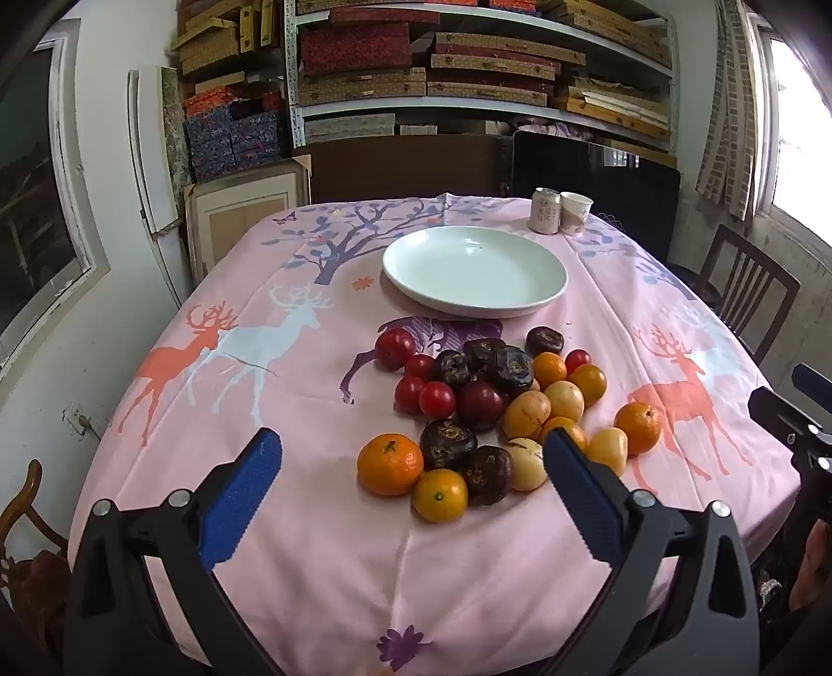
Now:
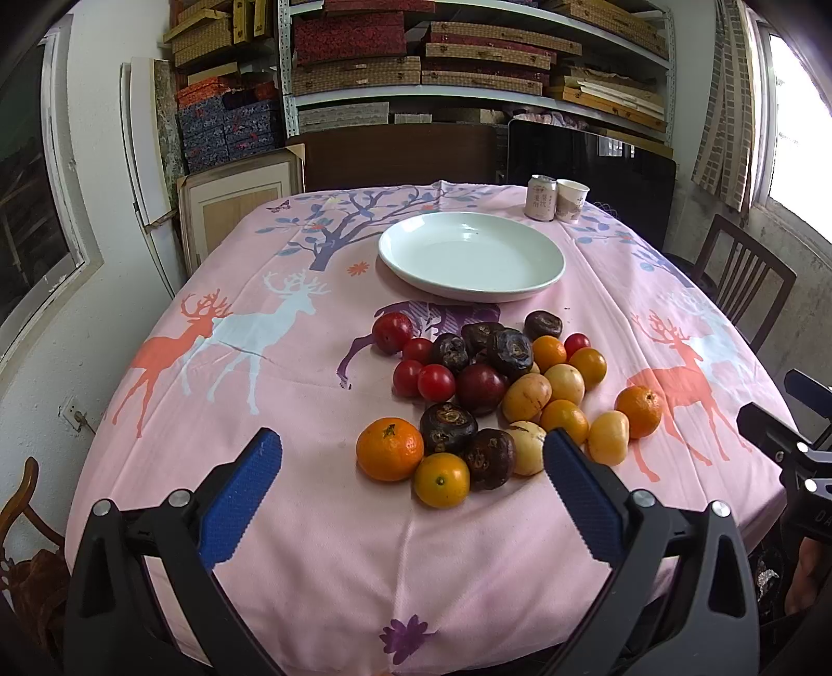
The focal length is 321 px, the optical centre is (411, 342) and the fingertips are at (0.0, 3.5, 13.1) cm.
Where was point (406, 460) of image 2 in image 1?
[406, 475]
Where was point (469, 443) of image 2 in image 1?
[468, 459]
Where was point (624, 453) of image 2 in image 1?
[622, 468]
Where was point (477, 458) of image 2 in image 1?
[475, 474]
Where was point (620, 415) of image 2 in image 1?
[619, 431]
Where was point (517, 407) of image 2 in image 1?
[516, 424]
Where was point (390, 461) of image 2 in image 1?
[390, 476]
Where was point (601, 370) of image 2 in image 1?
[601, 387]
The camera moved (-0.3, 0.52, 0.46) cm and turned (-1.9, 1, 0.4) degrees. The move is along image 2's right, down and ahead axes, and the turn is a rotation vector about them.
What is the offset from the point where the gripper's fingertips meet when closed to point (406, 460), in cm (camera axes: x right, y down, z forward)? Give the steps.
Same point in image 1: (406, 475)
Lens distortion: small
With the camera's turn undone = (406, 475) rotated by (1.9, -1, -0.4) degrees = (401, 463)
Shift in x = 401 − 406 = -5 px, too small to triangulate
Depth ≈ 19.5 cm
Right of the camera ≈ -0.3 cm
Down from the camera ≈ 7.5 cm
Offset = (right, down, depth) − fingertips = (-0.3, 7.5, 19.5) − (0.0, 3.5, 13.1) = (-0.3, 4.0, 6.4) cm
Would the fingertips close on that exact spot? no
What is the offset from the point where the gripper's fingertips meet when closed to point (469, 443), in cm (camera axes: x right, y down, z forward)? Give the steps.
Same point in image 1: (468, 459)
Lens distortion: small
With the camera's turn undone = (468, 459) rotated by (1.9, -1, -0.4) degrees = (462, 446)
Shift in x = 462 − 469 = -7 px, too small to triangulate
Depth ≈ 21.1 cm
Right of the camera ≈ 4.0 cm
Down from the camera ≈ 6.9 cm
Offset = (right, down, depth) − fingertips = (4.0, 6.9, 21.1) − (0.0, 3.5, 13.1) = (4.0, 3.4, 8.0) cm
Would the fingertips close on that exact spot? no
